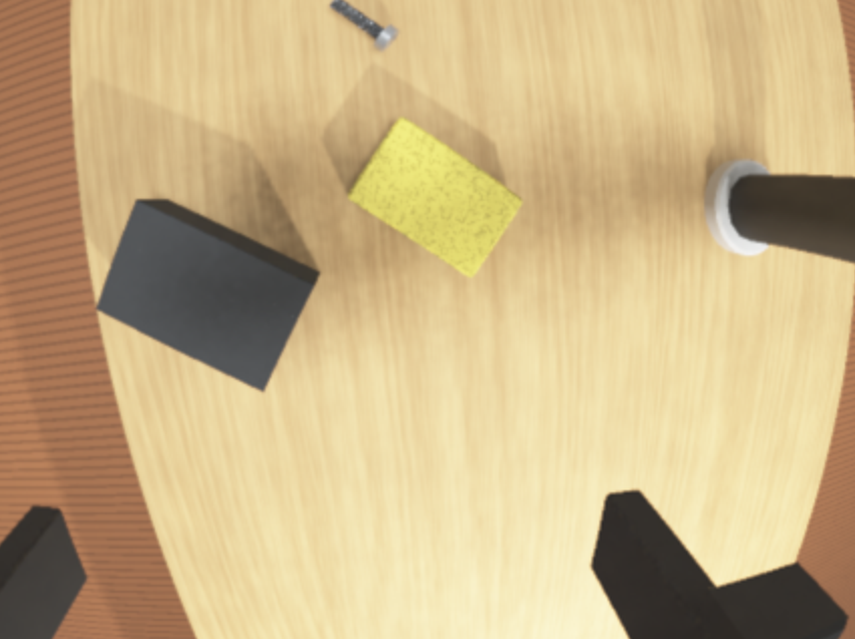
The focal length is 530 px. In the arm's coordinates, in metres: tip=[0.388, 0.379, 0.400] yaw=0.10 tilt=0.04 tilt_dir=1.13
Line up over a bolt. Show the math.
Bolt: at (367, 25)
Where the gripper would land: (345, 284)
Gap right in the picture: about 0.022 m
Gap up in the picture: about 0.203 m
Picture right, in the arm's axes = (cos(yaw), sin(yaw)) = (cos(0.10), sin(0.10)) = (0.995, 0.100)
Picture up, in the arm's axes = (-sin(yaw), cos(yaw)) = (-0.100, 0.995)
Move = gap right * picture right + gap up * picture up = 0.022 * (0.995, 0.100) + 0.203 * (-0.100, 0.995) = (0.002, 0.204) m
Target = tip + move = (0.388, 0.379) + (0.002, 0.204) = (0.390, 0.583) m
Distance to move = sqrt(0.002^2 + 0.204^2) = 0.204 m
Lined up before the move (within 0.02 m)? 0.204 >= 0.02, so no
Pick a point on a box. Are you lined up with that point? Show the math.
Box: at (206, 290)
Where the gripper would land: (345, 284)
Gap right in the picture: about -0.092 m
Gap up in the picture: about 0.011 m
Picture right, in the arm's axes = (cos(yaw), sin(yaw)) = (cos(0.10), sin(0.10)) = (0.995, 0.100)
Picture up, in the arm's axes = (-sin(yaw), cos(yaw)) = (-0.100, 0.995)
Move = gap right * picture right + gap up * picture up = -0.092 * (0.995, 0.100) + 0.011 * (-0.100, 0.995) = (-0.093, 0.002) m
Target = tip + move = (0.388, 0.379) + (-0.093, 0.002) = (0.295, 0.381) m
Distance to move = sqrt((-0.093)^2 + 0.002^2) = 0.093 m
Lined up (within 0.02 m)? 0.093 >= 0.02, so no
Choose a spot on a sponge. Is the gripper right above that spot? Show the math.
Sponge: at (435, 197)
Where the gripper would land: (345, 284)
Gap right in the picture: about 0.067 m
Gap up in the picture: about 0.066 m
Picture right, in the arm's axes = (cos(yaw), sin(yaw)) = (cos(0.10), sin(0.10)) = (0.995, 0.100)
Picture up, in the arm's axes = (-sin(yaw), cos(yaw)) = (-0.100, 0.995)
Move = gap right * picture right + gap up * picture up = 0.067 * (0.995, 0.100) + 0.066 * (-0.100, 0.995) = (0.060, 0.072) m
Target = tip + move = (0.388, 0.379) + (0.060, 0.072) = (0.448, 0.451) m
Distance to move = sqrt(0.060^2 + 0.072^2) = 0.094 m
Lined up (within 0.02 m)? 0.094 >= 0.02, so no
